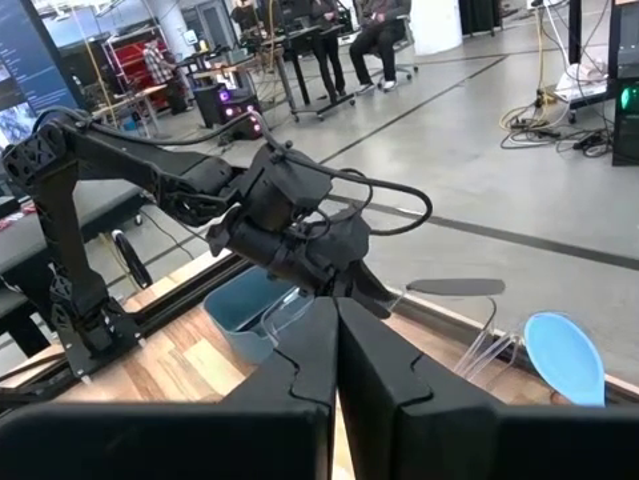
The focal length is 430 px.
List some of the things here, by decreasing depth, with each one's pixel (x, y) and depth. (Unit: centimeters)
- office chair: [409, 70], 561.2 cm
- black computer tower: [217, 106], 547.6 cm
- blue plastic bin: [237, 308], 72.0 cm
- light blue spoon: [559, 351], 41.6 cm

